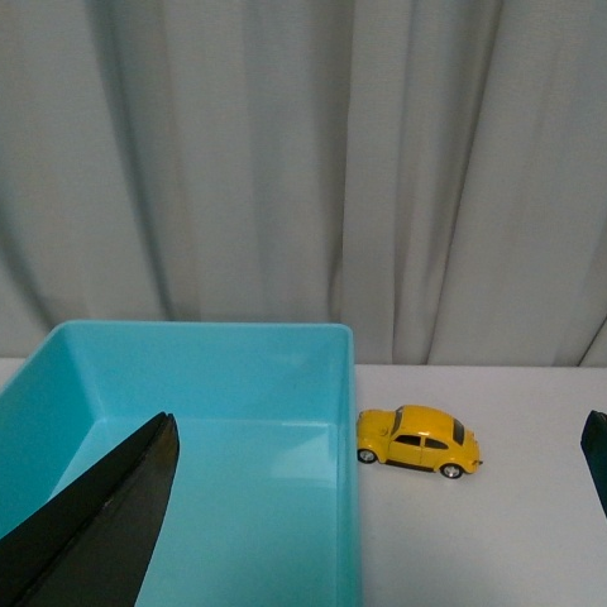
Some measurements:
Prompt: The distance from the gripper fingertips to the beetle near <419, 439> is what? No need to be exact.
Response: I estimate 31 centimetres.

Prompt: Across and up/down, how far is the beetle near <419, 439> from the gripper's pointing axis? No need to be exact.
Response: It's 6 centimetres right and 22 centimetres down.

